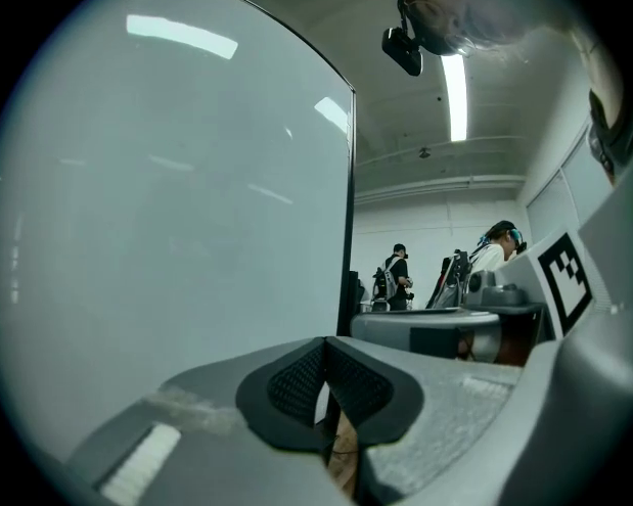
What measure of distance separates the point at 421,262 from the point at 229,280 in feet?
10.557

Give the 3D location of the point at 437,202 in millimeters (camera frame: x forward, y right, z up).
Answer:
(2576, 2434, 1034)

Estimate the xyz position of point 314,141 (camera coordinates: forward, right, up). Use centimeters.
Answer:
(20.2, -0.3, 16.7)

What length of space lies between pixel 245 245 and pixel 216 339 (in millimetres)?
98

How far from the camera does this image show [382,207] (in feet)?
10.812

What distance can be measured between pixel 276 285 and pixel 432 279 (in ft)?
10.234

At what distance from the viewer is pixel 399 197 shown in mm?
3109

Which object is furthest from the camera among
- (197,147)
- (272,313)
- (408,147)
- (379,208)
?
(379,208)

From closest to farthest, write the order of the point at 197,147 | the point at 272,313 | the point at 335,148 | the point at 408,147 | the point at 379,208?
the point at 197,147 < the point at 272,313 < the point at 335,148 < the point at 408,147 < the point at 379,208

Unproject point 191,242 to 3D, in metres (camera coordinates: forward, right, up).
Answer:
(0.110, -0.106, 0.009)

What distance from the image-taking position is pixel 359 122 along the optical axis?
2.206m

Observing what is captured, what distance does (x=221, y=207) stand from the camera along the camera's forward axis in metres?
0.127

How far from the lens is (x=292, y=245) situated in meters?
0.184

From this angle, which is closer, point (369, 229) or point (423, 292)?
point (423, 292)

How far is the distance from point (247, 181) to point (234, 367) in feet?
0.515

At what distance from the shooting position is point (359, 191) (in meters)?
3.571

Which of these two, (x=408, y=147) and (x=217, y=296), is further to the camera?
(x=408, y=147)

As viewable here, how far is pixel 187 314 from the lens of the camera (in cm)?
10.6

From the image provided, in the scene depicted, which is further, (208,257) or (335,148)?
(335,148)

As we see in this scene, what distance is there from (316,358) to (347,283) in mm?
165

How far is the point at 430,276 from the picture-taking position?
242.6 centimetres

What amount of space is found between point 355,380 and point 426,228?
3382 millimetres

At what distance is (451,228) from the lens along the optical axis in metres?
2.355
